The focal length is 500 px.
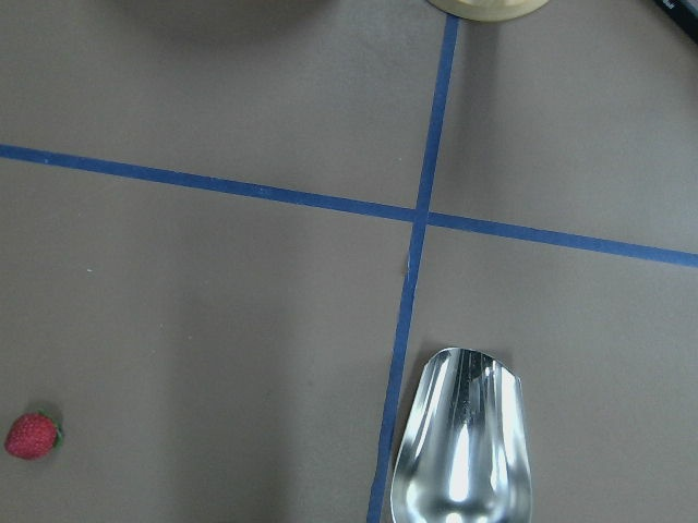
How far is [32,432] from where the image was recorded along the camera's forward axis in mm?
355

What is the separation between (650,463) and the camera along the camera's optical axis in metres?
0.388

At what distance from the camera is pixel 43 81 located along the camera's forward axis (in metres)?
0.384

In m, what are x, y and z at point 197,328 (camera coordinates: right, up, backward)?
(-0.116, -0.052, -0.383)

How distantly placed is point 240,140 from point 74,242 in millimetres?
148

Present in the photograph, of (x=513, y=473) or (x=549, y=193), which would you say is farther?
(x=549, y=193)

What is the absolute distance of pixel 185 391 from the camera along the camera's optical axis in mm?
381

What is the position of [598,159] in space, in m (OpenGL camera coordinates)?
(0.193, 0.078, -0.393)

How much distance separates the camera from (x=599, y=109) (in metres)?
0.394

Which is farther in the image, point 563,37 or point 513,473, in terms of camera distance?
point 563,37

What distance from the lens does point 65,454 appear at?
37.8 centimetres

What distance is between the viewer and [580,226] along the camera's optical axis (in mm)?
392

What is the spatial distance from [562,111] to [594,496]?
0.299 metres

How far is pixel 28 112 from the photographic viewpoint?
1.258ft

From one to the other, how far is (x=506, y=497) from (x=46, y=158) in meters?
0.426

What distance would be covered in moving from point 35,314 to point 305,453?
230 millimetres

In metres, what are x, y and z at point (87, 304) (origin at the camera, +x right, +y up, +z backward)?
(-0.198, -0.034, -0.381)

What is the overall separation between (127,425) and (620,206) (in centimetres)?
41.4

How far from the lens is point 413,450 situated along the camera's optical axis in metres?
0.369

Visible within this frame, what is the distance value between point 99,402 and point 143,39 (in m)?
0.279
